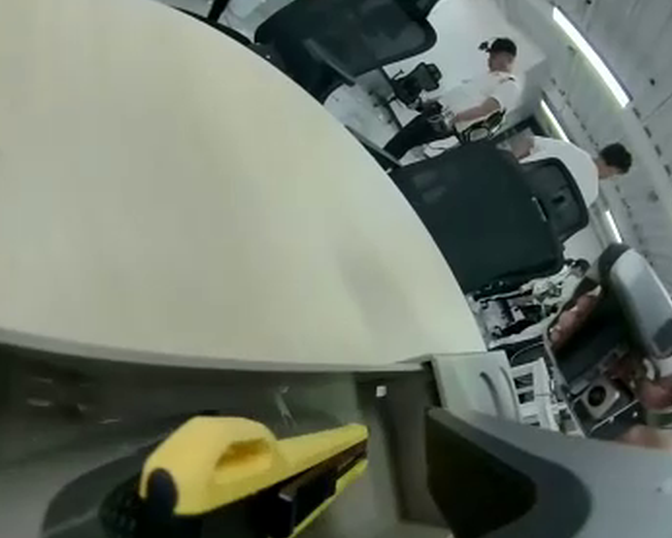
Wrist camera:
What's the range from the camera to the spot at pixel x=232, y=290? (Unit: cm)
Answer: Around 15.1 cm
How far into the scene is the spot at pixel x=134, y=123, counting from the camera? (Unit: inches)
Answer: Around 5.5 in
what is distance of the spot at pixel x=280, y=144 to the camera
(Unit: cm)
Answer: Around 24.5 cm
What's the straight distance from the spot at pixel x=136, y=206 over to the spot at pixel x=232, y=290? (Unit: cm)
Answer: Around 6.4 cm
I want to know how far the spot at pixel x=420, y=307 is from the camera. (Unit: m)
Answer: Around 0.340 m
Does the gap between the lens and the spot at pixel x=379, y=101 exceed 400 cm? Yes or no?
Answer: Yes
